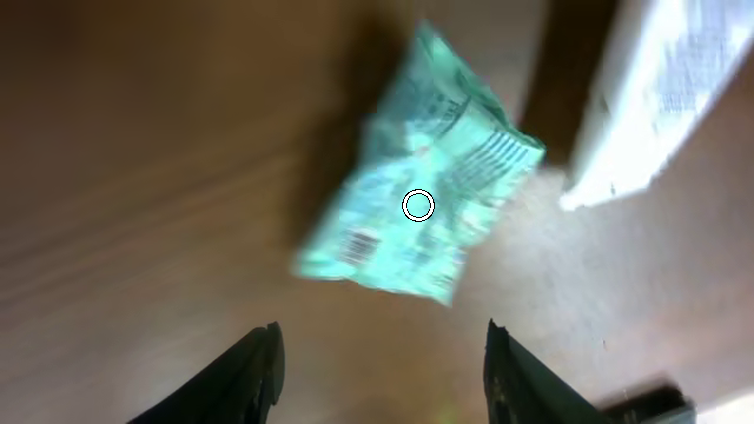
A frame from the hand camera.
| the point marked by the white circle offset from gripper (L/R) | Right 2.0 cm |
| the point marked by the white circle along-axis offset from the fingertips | 9.0 cm |
